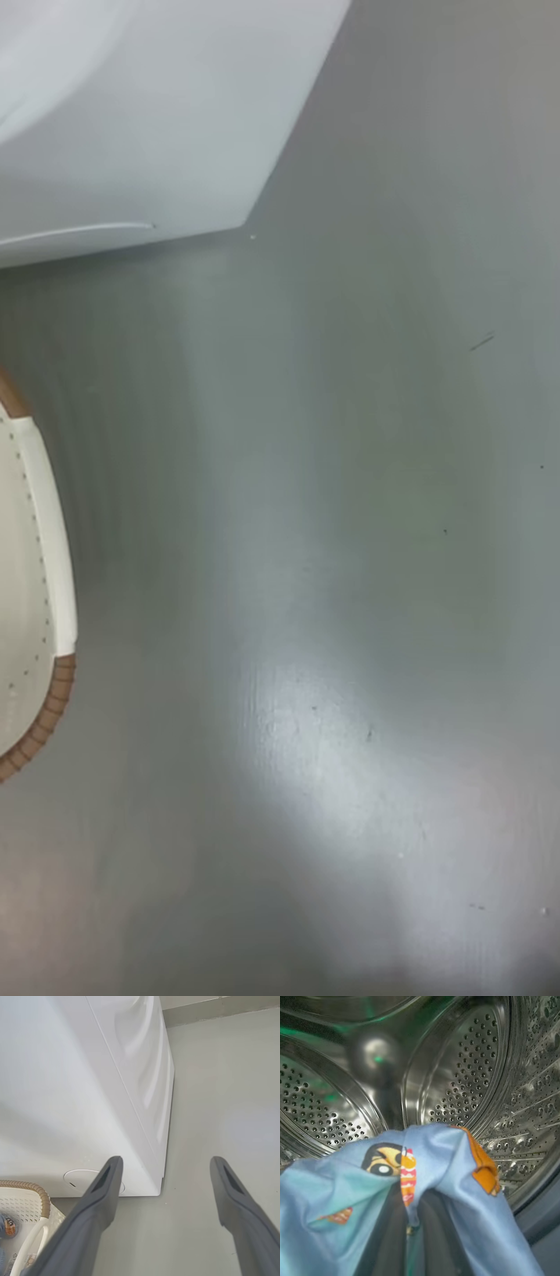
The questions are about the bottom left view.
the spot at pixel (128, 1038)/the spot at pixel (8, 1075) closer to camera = the spot at pixel (8, 1075)
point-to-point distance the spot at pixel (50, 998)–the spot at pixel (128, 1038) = 0.150 meters
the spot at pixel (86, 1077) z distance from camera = 0.211 meters
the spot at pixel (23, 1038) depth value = 0.188 meters
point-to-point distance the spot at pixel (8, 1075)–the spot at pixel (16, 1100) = 0.036 meters
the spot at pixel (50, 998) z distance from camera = 0.162 meters
